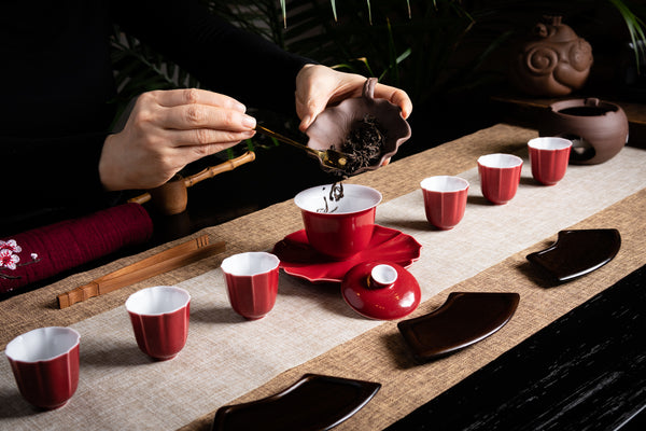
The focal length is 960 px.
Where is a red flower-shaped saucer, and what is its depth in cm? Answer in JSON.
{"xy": [338, 269], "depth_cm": 98.6}
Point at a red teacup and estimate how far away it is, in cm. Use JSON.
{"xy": [338, 218], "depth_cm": 96.5}
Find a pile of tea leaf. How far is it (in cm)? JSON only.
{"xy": [363, 144], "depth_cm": 108.0}
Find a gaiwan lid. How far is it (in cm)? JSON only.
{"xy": [381, 290], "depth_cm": 91.9}
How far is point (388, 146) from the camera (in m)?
1.084
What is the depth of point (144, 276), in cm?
99.9
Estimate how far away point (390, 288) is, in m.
0.920
